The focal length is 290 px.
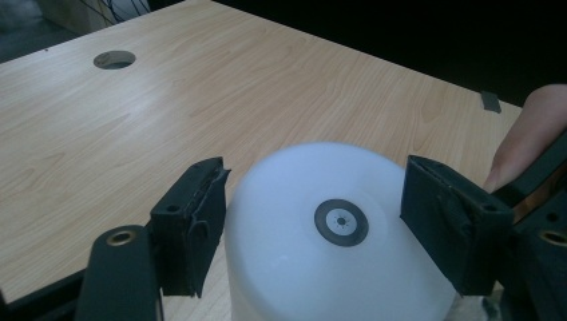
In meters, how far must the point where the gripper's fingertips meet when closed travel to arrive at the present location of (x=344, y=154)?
0.025

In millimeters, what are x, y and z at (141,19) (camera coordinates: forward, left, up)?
(453, 223, 222)

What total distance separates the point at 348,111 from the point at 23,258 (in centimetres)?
32.0

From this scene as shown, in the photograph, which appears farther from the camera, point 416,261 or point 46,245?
point 46,245

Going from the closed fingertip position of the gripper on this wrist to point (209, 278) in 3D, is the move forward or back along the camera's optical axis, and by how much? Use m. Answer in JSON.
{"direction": "forward", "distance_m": 0.086}

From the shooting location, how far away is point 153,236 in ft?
0.226

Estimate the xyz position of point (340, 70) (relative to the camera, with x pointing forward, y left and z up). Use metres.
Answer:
(0.407, -0.082, 0.126)

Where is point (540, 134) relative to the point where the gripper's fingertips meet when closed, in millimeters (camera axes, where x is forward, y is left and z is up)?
(13, -102, 18)

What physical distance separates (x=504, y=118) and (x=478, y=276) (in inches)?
15.62

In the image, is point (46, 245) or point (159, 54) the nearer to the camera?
point (46, 245)

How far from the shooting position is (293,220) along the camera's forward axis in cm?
10.7

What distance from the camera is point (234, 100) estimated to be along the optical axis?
0.335 metres

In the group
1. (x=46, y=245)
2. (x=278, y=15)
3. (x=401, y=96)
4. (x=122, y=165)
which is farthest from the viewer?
(x=278, y=15)

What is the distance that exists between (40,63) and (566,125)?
0.481m

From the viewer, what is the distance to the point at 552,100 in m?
0.129

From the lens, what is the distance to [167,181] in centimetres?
25.0

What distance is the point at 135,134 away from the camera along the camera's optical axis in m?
0.283

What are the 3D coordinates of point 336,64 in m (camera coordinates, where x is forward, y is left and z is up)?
(0.417, -0.078, 0.137)

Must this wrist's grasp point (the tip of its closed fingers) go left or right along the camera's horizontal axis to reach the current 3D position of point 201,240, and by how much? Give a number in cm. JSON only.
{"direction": "left", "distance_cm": 3.2}

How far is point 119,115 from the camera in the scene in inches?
11.76

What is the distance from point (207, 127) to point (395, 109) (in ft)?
0.744

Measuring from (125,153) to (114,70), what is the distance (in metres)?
0.149

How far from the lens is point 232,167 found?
26.8 cm

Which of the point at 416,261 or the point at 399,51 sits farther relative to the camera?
the point at 399,51

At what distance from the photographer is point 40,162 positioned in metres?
0.249

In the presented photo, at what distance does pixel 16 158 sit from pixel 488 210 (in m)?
0.333

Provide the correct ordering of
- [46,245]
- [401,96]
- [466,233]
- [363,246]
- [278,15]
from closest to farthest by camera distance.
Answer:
[466,233] → [363,246] → [46,245] → [401,96] → [278,15]
